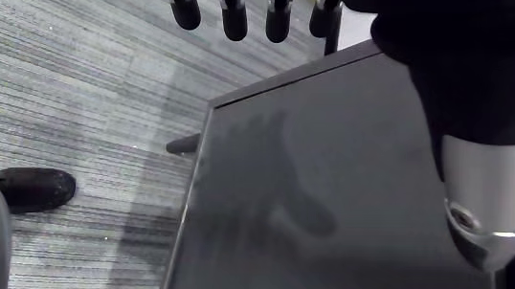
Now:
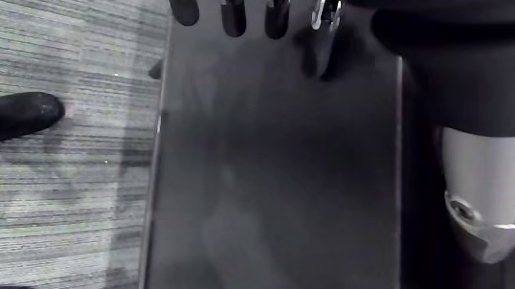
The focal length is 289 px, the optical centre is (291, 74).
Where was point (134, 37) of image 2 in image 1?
[159, 112]
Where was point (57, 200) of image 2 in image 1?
[47, 278]
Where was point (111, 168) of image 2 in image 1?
[109, 246]
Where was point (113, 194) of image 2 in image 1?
[105, 277]
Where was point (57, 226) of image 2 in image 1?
out of view
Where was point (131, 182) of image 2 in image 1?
[126, 264]
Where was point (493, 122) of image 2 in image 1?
on the gripper
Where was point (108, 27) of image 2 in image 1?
[137, 100]
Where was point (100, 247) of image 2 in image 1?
out of view
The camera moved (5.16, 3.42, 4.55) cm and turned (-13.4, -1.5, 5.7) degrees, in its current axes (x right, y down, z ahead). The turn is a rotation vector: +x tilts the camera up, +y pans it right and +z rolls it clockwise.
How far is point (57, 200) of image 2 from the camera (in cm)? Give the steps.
Match in image 1: (47, 278)
Lens distortion: small
Corrected for the turn = (47, 278) rotated by (13.4, 1.5, -5.7) degrees = (104, 206)
Shift in x = 104 - 57 = 47 px
Pixels from centre = 104 - 291 = -187 px
Depth = (focal length · move right - pixels from centre · move ahead) / shift = (289 · 5.16 - (-187) · 4.55) / 47 = (1491.24 - (-850.85)) / 47 = 2342.09 / 47 = 49.8 cm
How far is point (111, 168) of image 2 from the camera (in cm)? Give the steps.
Match in image 1: (109, 246)
Lens distortion: small
Corrected for the turn = (109, 246) rotated by (13.4, 1.5, -5.7) degrees = (150, 177)
Shift in x = 150 - 111 = 39 px
Pixels from centre = 150 - 291 = -141 px
Depth = (focal length · move right - pixels from centre · move ahead) / shift = (289 · 5.16 - (-141) · 4.55) / 39 = (1491.24 - (-641.55)) / 39 = 2132.79 / 39 = 54.7 cm
